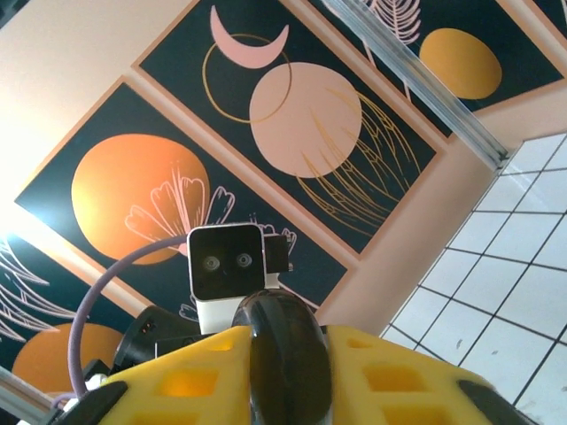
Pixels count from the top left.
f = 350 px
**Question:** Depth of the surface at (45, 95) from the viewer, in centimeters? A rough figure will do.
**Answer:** Maybe 66cm.

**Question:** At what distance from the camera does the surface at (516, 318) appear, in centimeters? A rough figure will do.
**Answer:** 50cm, roughly.

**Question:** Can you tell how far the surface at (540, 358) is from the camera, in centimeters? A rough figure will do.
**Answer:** Somewhere near 43cm.

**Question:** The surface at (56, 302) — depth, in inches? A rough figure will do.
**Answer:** It's 26in away.

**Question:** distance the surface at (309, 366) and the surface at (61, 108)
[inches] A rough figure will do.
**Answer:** I get 30in.

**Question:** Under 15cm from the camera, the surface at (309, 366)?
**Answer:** yes

